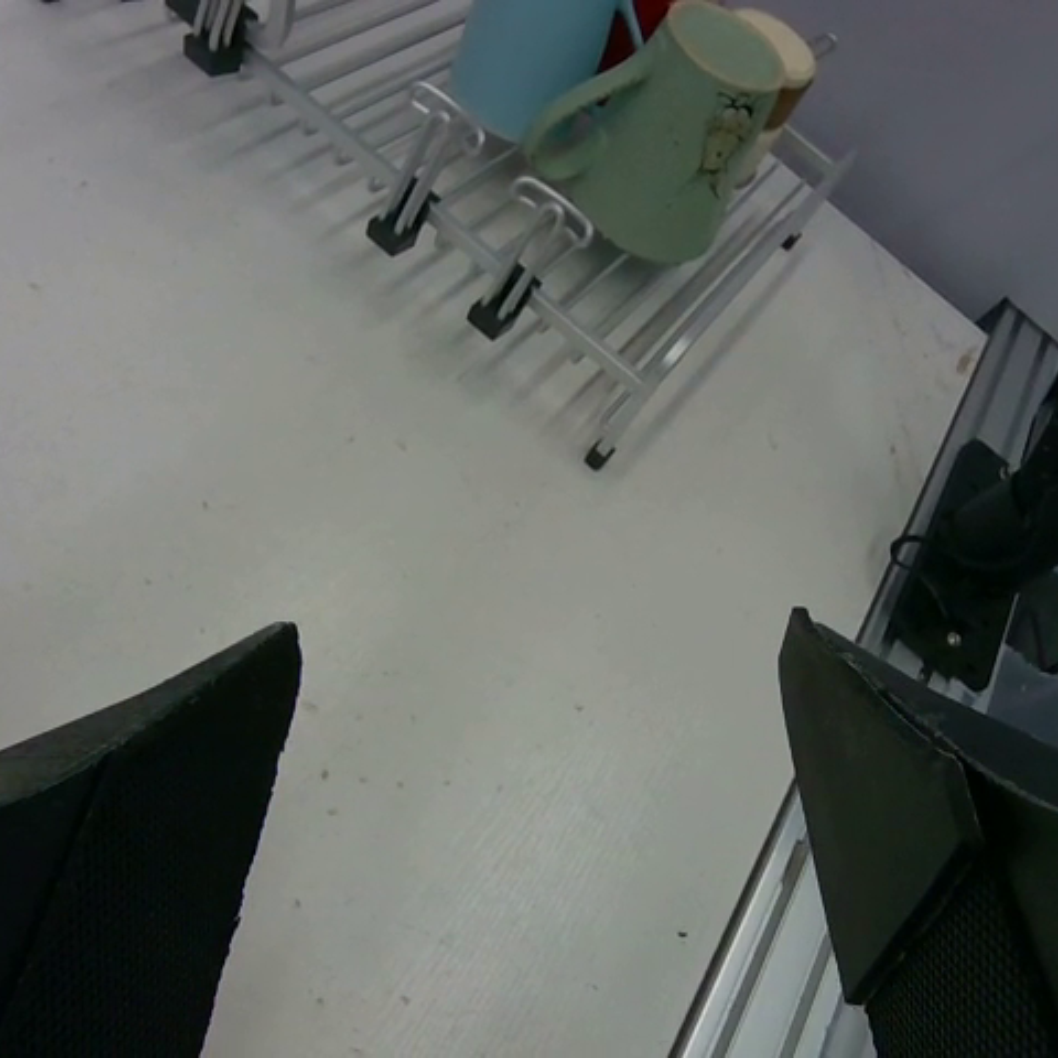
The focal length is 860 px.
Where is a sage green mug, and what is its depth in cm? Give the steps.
Position in the image: (671, 155)
Edge pixels: (621, 64), (748, 180)
Size in pixels = √((748 − 621)² + (180 − 64)²) = 172 px
Physical size ≈ 10.1 cm
Distance from the camera = focal length × physical size / size in pixels = 860 × 10.1 / 172 = 50.5 cm
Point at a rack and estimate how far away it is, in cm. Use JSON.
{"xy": [605, 353], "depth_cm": 43.7}
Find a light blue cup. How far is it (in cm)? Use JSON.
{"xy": [527, 56], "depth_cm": 47.5}
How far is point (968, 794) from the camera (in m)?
0.082
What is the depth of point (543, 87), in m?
0.489
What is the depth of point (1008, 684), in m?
0.538
